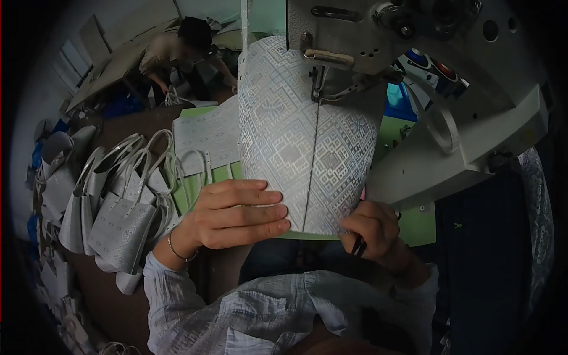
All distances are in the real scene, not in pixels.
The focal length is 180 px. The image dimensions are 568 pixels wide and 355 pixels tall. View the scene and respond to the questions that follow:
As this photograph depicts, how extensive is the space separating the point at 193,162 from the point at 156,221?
0.28 m

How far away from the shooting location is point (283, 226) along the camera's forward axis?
0.612 ft

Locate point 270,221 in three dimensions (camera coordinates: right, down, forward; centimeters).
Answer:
(-1.8, 4.6, 18.1)

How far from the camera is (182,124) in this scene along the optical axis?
2.203ft

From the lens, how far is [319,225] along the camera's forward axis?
194 mm

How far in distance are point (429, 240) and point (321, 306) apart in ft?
2.19

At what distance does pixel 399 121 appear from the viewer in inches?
28.38

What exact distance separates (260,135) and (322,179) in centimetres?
8.6

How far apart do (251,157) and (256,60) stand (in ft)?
0.48

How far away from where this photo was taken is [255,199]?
182 mm

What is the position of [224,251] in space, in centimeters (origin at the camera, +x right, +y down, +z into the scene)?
(-53.0, 62.1, 135.4)

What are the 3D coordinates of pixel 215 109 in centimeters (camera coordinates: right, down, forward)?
(-32.9, -30.2, 73.1)

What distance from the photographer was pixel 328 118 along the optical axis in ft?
0.64

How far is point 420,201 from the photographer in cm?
62.9

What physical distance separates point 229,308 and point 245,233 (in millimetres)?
159

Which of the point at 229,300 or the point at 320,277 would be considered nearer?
the point at 229,300

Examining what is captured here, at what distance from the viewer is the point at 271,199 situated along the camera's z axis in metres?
0.19

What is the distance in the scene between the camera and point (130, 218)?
0.47m

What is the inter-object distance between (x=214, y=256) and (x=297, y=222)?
1.40m
